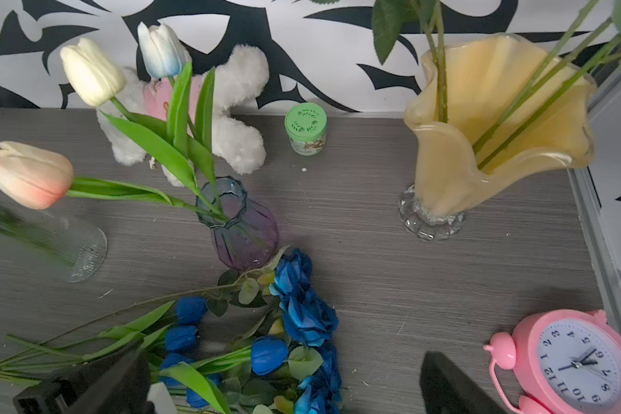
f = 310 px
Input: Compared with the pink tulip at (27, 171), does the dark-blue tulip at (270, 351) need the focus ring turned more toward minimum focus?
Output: no
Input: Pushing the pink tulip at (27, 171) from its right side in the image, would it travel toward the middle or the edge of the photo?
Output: the edge
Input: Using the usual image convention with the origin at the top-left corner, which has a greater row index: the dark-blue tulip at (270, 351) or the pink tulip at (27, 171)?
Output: the dark-blue tulip
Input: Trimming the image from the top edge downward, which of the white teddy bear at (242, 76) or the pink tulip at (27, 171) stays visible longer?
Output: the pink tulip
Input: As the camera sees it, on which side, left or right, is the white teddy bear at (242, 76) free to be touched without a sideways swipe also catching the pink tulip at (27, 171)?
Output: right
